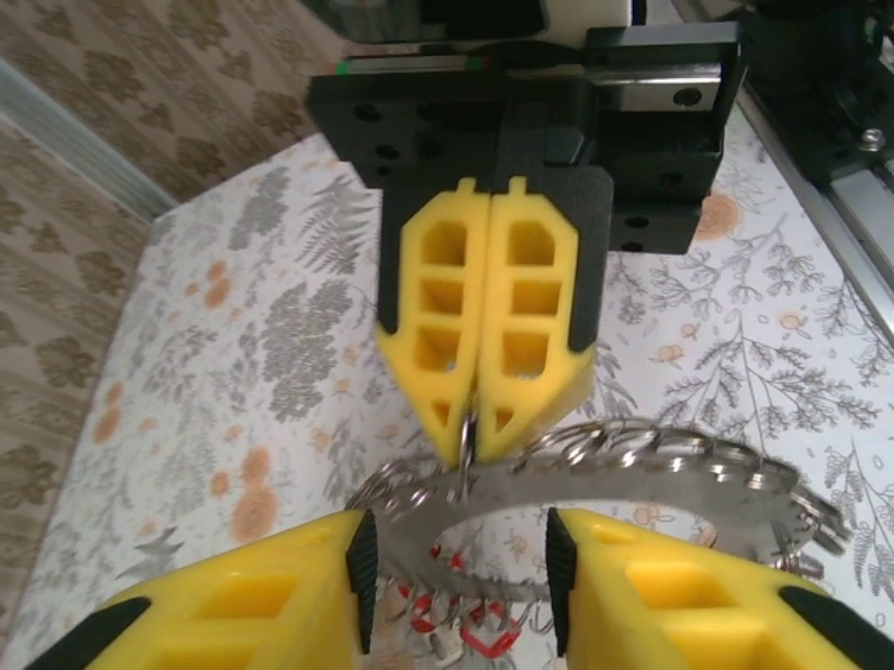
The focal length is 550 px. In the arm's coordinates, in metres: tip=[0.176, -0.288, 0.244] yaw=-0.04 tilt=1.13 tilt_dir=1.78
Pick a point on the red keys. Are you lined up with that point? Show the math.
Red keys: at (468, 631)
Spot straight below the gripper: (680, 648)
Error right in the image ~ -0.110 m
Error up in the image ~ 0.013 m
Image right, in the arm's axes = (cos(yaw), sin(yaw)) = (cos(-0.04), sin(-0.04)) = (0.999, -0.040)
Image up, in the arm's axes = (-sin(yaw), cos(yaw)) = (0.040, 0.999)
Move = error right * image right + error up * image up = -0.110 * (0.999, -0.040) + 0.013 * (0.040, 0.999) = (-0.109, 0.017) m
Goal = tip + move = (0.176, -0.288) + (-0.109, 0.017) = (0.067, -0.271) m
Length of the move = sqrt((-0.109)**2 + 0.017**2) = 0.110 m
Lined up (within 0.02 m)? 0.110 >= 0.02, so no
